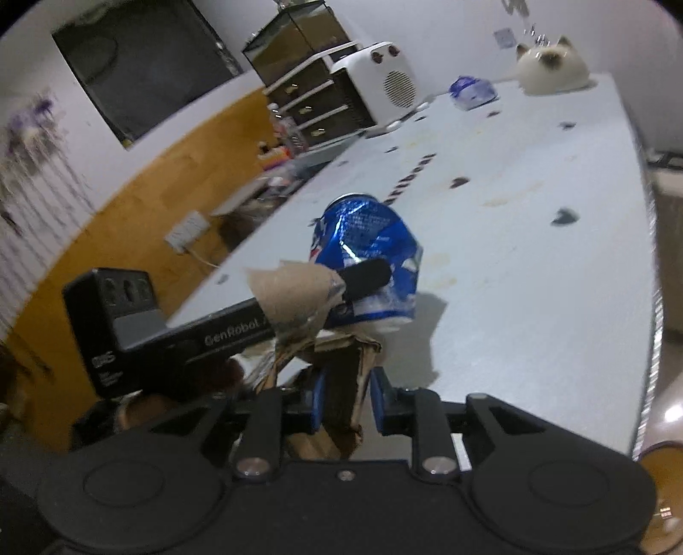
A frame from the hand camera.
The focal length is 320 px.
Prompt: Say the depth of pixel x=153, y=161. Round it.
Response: 96 centimetres.

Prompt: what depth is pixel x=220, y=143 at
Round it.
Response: 111 centimetres.

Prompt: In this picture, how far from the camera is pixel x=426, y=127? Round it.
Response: 63 centimetres.

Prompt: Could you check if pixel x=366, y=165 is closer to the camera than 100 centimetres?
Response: Yes.

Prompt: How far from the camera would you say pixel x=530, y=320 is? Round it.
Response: 20 centimetres.

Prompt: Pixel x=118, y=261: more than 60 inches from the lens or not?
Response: No.

